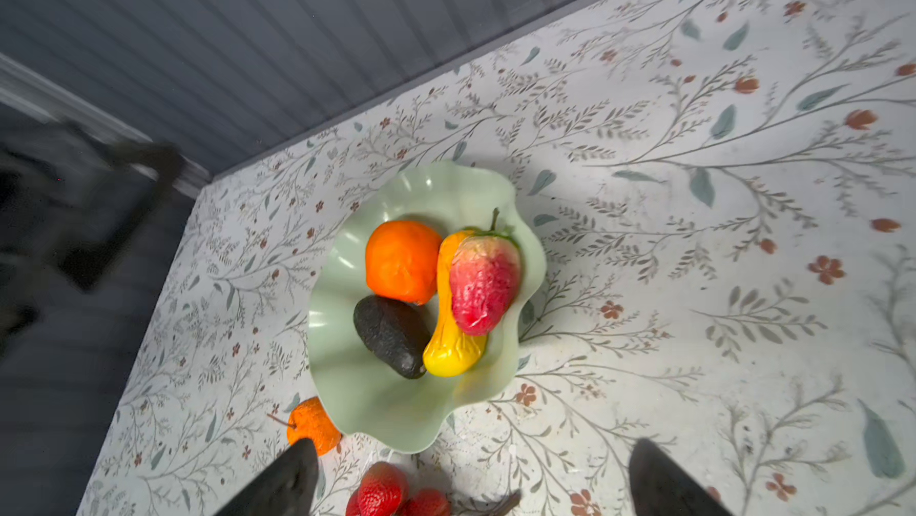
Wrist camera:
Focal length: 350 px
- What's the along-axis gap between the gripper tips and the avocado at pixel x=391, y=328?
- 0.177 metres.
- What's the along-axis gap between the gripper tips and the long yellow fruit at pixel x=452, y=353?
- 0.145 metres.
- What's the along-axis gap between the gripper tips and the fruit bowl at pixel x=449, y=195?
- 0.253 metres.
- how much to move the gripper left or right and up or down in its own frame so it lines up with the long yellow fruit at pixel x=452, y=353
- Left: 0.014 metres, down: 0.090 metres.
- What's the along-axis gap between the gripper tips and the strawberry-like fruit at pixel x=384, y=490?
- 0.087 metres.
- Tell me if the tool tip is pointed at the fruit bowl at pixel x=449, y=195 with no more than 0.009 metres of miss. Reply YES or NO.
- NO.
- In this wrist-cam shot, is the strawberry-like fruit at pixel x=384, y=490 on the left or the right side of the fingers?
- Left.
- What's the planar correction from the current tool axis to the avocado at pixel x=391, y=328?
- Left: 0.068 metres, down: 0.092 metres.
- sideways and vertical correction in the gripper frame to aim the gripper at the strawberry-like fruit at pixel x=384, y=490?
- Left: 0.061 metres, down: 0.155 metres.
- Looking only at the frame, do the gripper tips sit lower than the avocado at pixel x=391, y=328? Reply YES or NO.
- YES.
